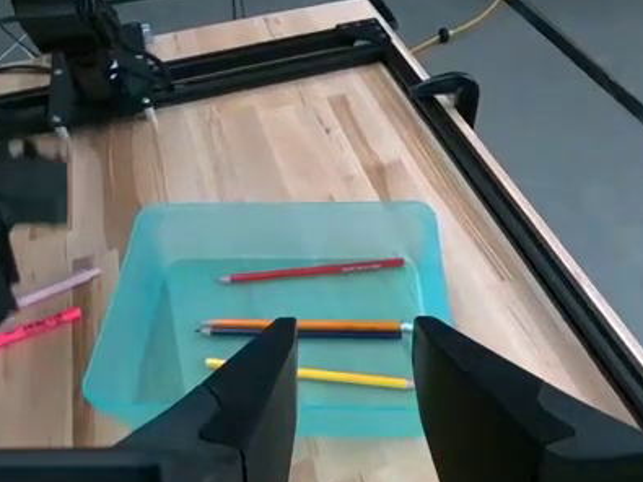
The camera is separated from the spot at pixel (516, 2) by 258 cm.
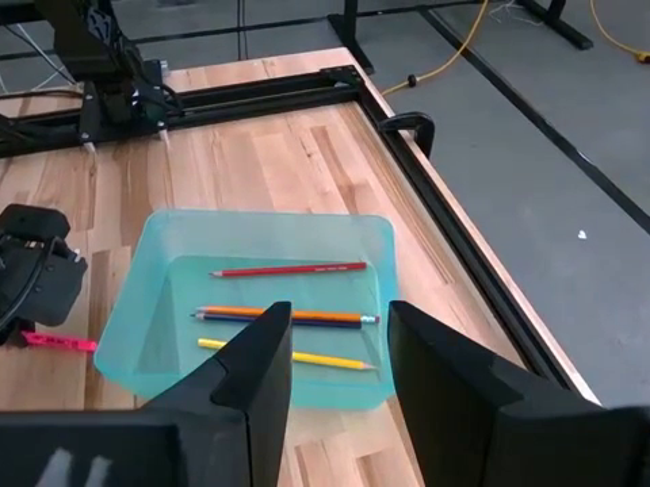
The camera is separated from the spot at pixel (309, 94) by 72 cm.
